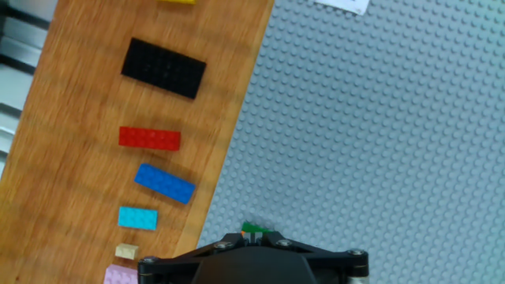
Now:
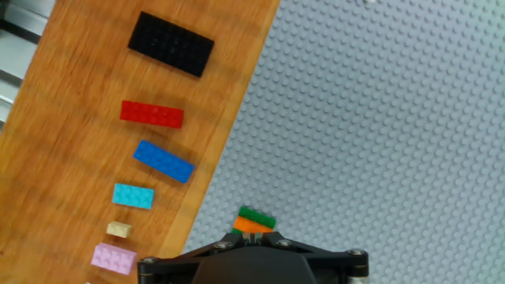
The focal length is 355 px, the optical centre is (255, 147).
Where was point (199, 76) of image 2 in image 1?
[193, 97]
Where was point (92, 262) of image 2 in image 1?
[104, 283]
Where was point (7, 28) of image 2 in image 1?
[4, 61]
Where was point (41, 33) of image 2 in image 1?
[36, 64]
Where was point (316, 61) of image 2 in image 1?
[308, 76]
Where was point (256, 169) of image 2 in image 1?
[256, 185]
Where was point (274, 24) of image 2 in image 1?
[264, 42]
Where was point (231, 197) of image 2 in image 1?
[233, 214]
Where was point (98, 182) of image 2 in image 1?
[103, 206]
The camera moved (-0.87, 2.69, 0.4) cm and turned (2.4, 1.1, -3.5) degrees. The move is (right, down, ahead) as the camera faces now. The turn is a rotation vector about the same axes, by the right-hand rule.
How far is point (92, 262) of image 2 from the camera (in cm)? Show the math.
Match in image 1: (104, 283)
Lens distortion: small
Without the rotation = (104, 283) rotated by (-2.4, -1.1, 3.5) degrees = (85, 292)
Disparity in y = 292 − 262 = 30 px
Pixels from centre = 292 − 147 = 145 px
Depth = (focal length × move down − pixels from centre × move ahead) / disparity = (355 × 2.69 − 145 × 0.4) / 30 = (954.95 − 58) / 30 = 896.95 / 30 = 29.9 cm
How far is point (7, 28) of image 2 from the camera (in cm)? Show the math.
Match in image 1: (4, 61)
Lens distortion: small
Without the rotation = (4, 61) rotated by (-2.4, -1.1, 3.5) degrees = (2, 60)
Disparity in y = 60 − 28 = 32 px
Pixels from centre = 60 − 147 = -87 px
Depth = (focal length × move down − pixels from centre × move ahead) / disparity = (355 × 2.69 − (-87) × 0.4) / 32 = (954.95 − (-34.8)) / 32 = 989.75 / 32 = 30.9 cm
